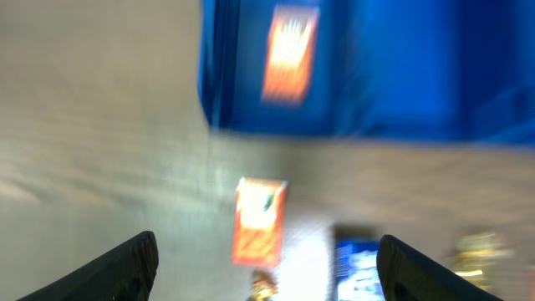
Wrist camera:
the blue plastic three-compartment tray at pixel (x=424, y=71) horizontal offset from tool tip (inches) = right 5.2
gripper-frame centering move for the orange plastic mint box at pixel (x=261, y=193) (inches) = left 0.3 / down 2.3
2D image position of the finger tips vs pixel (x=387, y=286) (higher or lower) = higher
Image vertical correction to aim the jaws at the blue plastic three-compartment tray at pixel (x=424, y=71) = up
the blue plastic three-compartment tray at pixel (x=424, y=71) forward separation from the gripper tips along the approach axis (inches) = 7.2
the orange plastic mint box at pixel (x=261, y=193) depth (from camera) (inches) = 9.0
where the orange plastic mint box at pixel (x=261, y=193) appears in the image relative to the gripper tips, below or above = above
